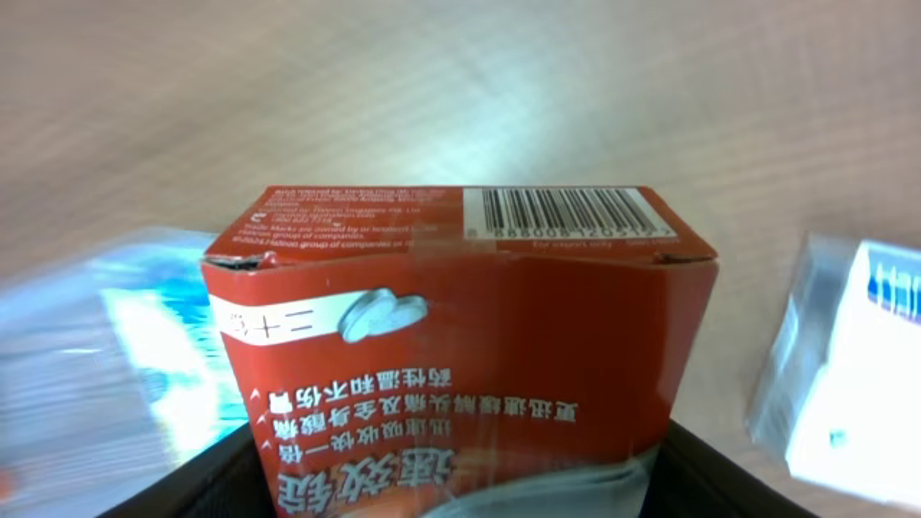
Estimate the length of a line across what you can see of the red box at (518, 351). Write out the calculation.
Actual span ≈ 6.5 cm
Opposite edges: (228, 351), (688, 351)
Apparent span = 688 − 228 = 460 px
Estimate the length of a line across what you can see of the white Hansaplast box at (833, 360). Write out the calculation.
Actual span ≈ 12.7 cm
Opposite edges: (833, 239), (833, 488)
Apparent span = 488 − 239 = 249 px
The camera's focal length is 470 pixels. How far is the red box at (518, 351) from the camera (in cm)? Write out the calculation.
Depth = focal length × actual span ÷ apparent span = 470 × 6.5 ÷ 460 = 6.6 cm
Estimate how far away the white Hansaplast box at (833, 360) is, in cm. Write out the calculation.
Depth = focal length × actual span ÷ apparent span = 470 × 12.7 ÷ 249 = 24.0 cm
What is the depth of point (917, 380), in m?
0.212
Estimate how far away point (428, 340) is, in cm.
6.6
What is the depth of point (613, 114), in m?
0.255
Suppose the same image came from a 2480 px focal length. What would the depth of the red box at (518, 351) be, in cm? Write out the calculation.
Depth = focal length × actual span ÷ apparent span = 2480 × 6.5 ÷ 460 = 35.0 cm
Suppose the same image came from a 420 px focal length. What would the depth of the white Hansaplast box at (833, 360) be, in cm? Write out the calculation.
Depth = focal length × actual span ÷ apparent span = 420 × 12.7 ÷ 249 = 21.4 cm
